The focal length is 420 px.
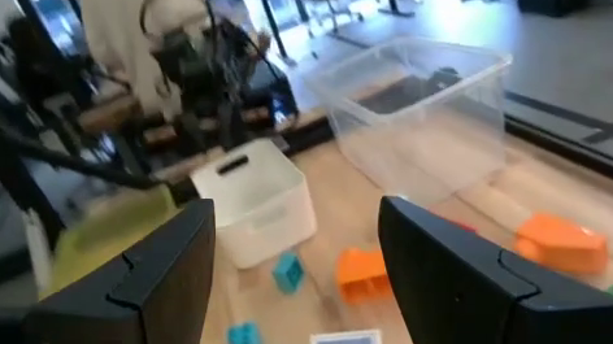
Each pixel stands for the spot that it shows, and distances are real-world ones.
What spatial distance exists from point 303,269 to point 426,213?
44.2cm

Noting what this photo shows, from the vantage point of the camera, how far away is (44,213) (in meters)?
0.686

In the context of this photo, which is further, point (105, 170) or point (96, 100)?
point (96, 100)

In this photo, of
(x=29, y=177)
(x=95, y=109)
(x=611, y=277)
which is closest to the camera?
(x=611, y=277)

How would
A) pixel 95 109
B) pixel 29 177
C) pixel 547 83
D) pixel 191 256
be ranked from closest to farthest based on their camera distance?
pixel 191 256 < pixel 29 177 < pixel 95 109 < pixel 547 83

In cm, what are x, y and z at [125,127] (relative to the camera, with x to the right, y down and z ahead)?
(-76.7, -18.6, 171.7)

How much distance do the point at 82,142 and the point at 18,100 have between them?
1.008 feet

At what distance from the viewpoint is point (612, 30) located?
2786 mm

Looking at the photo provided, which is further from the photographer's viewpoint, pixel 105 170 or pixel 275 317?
pixel 105 170

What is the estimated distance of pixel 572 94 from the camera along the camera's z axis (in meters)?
2.317

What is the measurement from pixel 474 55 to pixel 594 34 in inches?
113.86

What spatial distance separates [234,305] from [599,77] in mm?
2571

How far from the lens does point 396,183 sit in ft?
1.743

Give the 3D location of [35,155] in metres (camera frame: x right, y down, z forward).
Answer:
(-0.438, -0.027, 0.642)

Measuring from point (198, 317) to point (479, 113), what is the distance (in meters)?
0.486

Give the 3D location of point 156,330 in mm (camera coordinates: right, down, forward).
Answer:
(-23, 24, 63)

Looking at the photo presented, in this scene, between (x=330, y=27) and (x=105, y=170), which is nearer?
(x=105, y=170)

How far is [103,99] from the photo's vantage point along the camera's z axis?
179.3cm

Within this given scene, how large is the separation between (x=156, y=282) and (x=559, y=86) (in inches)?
109.68

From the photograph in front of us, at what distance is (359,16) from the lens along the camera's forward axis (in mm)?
4935

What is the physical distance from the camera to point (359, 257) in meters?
0.470

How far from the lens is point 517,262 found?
0.074 meters

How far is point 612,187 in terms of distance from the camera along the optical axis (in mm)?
490
